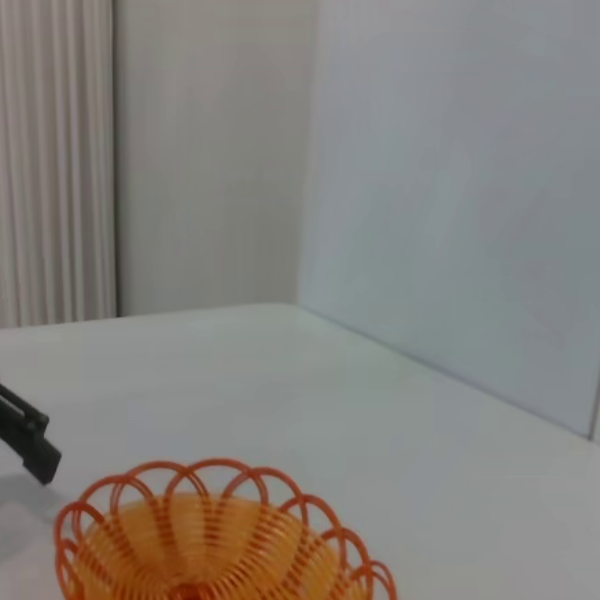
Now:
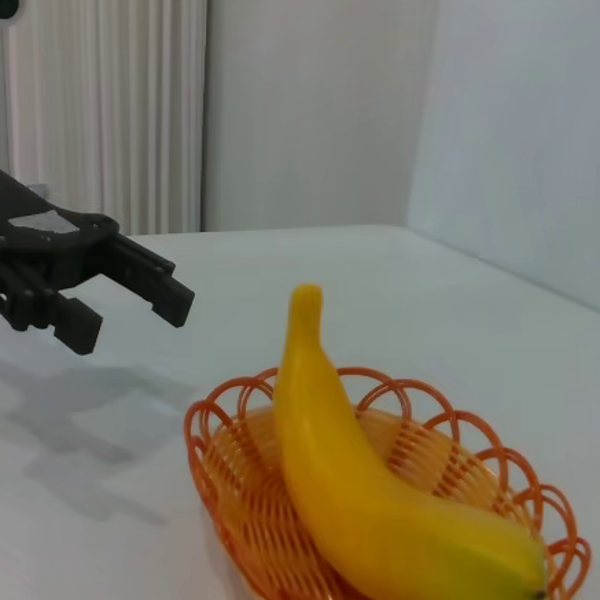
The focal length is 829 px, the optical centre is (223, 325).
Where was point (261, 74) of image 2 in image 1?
[169, 157]
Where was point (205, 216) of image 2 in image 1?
[124, 292]
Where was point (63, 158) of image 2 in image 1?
out of view
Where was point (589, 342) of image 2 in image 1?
[452, 412]
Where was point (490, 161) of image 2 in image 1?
[364, 245]
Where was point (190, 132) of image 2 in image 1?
[105, 212]
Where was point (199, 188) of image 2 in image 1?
[117, 265]
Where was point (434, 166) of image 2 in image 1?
[318, 249]
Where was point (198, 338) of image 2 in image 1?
[91, 431]
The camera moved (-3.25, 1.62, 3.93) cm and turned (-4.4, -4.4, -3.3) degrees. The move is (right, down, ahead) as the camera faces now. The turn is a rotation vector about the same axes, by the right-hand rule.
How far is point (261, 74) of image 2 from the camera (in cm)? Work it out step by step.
In image 1: (169, 157)
Lens distortion: small
With the camera's turn undone = (169, 157) rotated by (4.4, 4.4, 3.3) degrees = (244, 89)
Disparity in x = 244 - 261 = -17 px
Pixels from centre = 244 - 223 = 21 px
Depth = (focal length * move right - pixels from centre * move ahead) / disparity = (829 * (-3.25) - 21 * 3.93) / (-17) = (-2694.25 - 82.53) / (-17) = -2776.78 / (-17) = 163.3 cm
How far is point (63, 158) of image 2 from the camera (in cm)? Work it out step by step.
In image 1: out of view, so can't triangulate
Depth ≈ 190.1 cm
